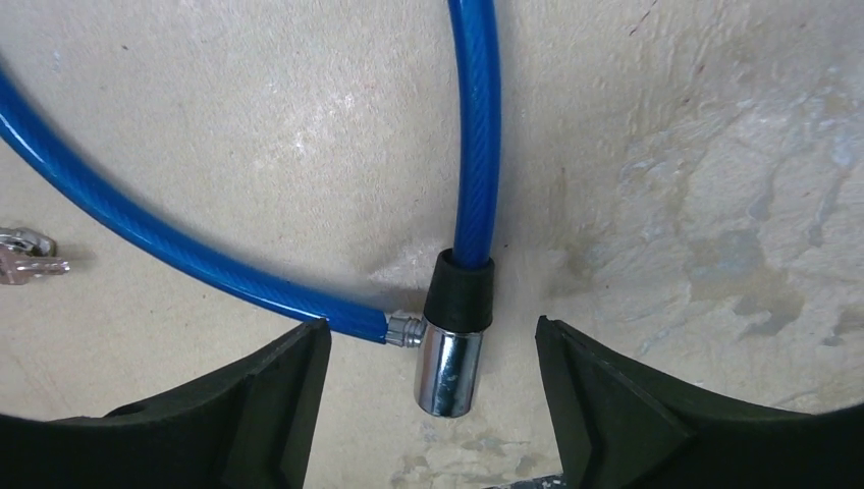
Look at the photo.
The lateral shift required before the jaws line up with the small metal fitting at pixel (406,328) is 1 centimeter left.
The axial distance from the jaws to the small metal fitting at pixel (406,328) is 2 centimeters.
